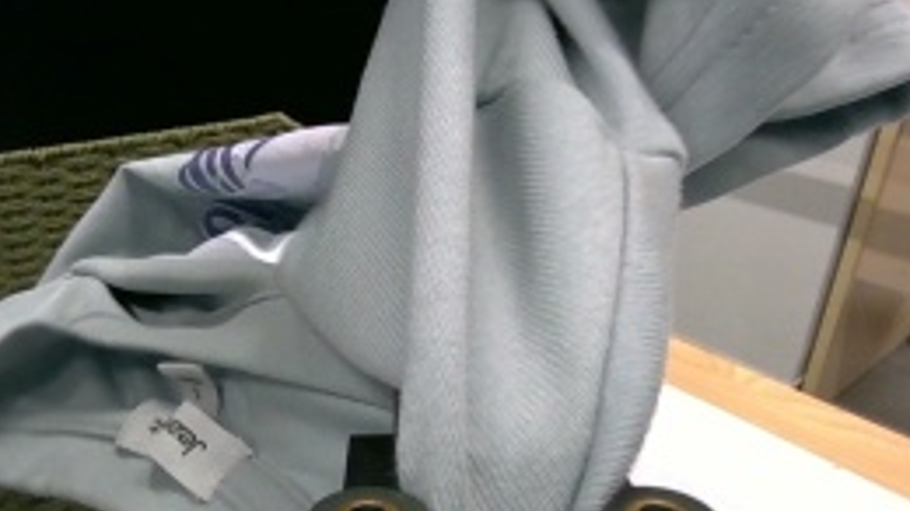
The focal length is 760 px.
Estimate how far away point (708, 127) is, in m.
0.115
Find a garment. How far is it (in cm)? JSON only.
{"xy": [589, 89], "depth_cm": 10.5}
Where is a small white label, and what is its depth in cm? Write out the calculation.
Location: (180, 442)
Edges: (166, 472), (203, 413)
Span in the image = √((203 − 166)² + (472 − 413)²) = 70 px
True span ≈ 1.4 cm
Depth = focal length × true span / span in the image = 760 × 1.4 / 70 = 15.2 cm
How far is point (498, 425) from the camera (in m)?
0.080
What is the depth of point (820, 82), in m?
0.110
